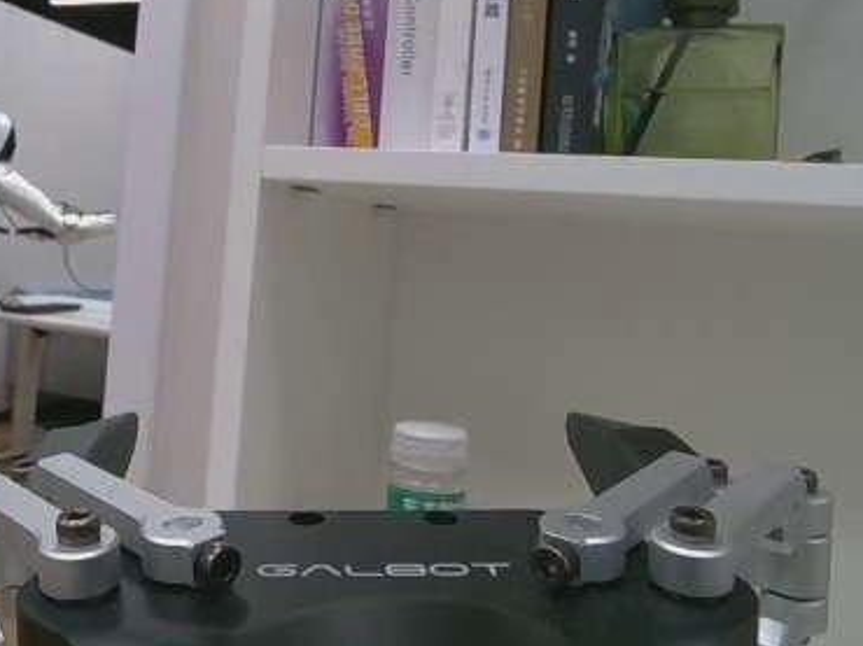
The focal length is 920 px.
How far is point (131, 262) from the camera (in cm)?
79.8
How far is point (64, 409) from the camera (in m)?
4.430
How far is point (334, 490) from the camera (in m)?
0.624
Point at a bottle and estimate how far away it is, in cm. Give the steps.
Pixel: (430, 451)
Edge pixels: (390, 465), (465, 465)
Apparent size = 465 − 390 = 75 px
Actual size ≈ 3.8 cm
Distance from the camera = focal length × actual size / apparent size = 920 × 3.8 / 75 = 46.6 cm
